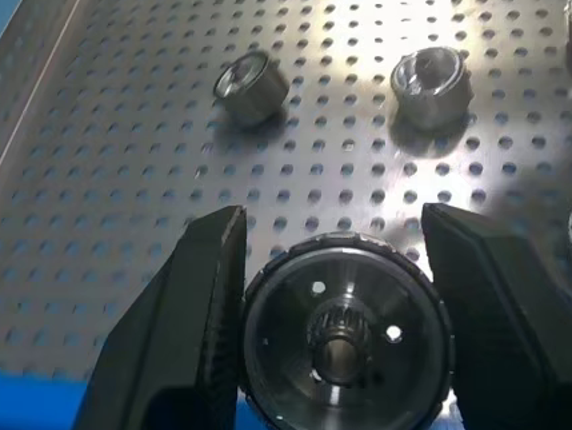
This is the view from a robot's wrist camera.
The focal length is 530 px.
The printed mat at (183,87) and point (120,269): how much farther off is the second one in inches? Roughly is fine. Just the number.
Printed mat not visible
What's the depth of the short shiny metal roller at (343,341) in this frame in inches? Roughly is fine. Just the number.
3
